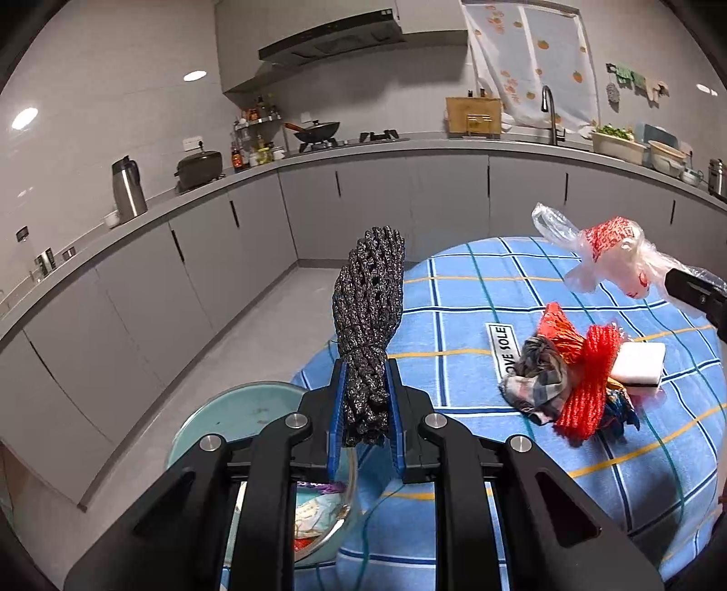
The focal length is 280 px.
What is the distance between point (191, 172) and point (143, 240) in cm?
63.5

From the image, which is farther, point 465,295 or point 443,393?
point 465,295

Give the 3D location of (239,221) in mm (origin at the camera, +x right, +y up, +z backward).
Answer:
(-670, 415, -1361)

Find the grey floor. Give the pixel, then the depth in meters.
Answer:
(236, 328), 1.446 meters

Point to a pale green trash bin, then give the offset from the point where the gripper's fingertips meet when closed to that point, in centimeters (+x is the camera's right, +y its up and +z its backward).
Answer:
(236, 408), offset (-16.4, -10.7, -18.5)

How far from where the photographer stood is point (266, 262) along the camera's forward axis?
1.624 meters

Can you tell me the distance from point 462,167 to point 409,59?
1.000m

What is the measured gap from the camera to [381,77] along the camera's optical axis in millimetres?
1514

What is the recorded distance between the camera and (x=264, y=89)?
1764mm

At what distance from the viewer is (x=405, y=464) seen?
66 mm

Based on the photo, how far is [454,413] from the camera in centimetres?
22.6

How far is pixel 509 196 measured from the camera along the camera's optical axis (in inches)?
48.38

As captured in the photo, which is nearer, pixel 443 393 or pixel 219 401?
pixel 443 393

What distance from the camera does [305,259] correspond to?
6.259ft

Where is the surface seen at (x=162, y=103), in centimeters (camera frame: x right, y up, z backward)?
(-129.8, 126.1, -111.2)

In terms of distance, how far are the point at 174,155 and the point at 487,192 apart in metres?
1.915

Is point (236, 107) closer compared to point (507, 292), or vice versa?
point (507, 292)

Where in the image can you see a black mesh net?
(369, 313)

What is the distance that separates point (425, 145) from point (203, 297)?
1.320 metres

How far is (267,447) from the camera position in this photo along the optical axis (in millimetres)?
65

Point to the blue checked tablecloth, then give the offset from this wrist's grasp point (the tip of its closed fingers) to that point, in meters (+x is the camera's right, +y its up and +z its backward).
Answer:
[476,291], offset (0.164, 0.046, -0.255)
